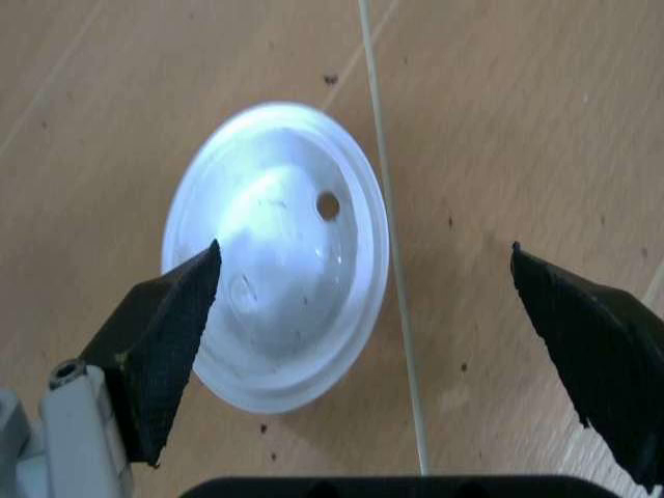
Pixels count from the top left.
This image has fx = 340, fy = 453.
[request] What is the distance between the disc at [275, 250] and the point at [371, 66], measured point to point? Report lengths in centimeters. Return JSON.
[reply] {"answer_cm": 8.7}
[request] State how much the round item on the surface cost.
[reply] I can't tell its price from the photo.
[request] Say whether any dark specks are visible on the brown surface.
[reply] Yes, there are several.
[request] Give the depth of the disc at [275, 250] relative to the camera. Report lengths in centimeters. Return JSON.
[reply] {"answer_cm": 15.8}
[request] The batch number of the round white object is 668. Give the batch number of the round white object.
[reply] The batch number of the round white object is 668.
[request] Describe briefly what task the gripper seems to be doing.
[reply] Picking up a plastic lid
